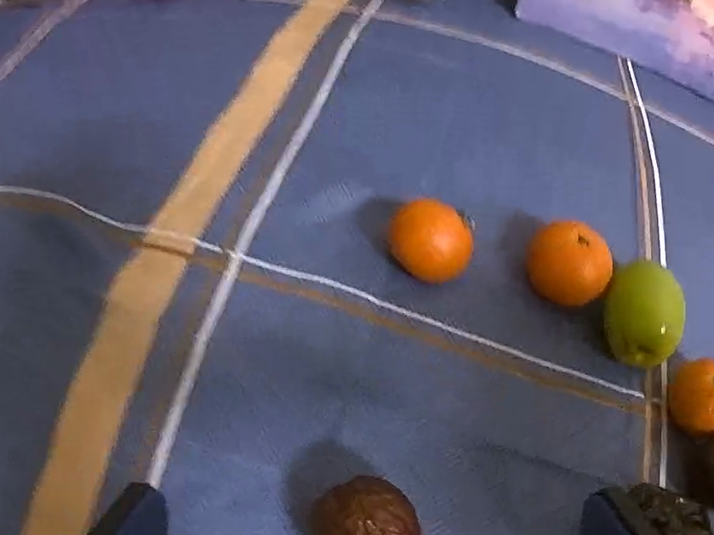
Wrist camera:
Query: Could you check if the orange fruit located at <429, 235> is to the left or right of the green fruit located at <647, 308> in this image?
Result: left
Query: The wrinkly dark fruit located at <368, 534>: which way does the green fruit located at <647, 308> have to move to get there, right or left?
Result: left
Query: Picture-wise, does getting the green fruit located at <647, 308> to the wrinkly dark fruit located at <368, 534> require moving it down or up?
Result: down
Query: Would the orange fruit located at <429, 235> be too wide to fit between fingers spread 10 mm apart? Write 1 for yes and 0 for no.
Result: 1
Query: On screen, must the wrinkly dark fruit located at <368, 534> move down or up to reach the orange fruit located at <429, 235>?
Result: up
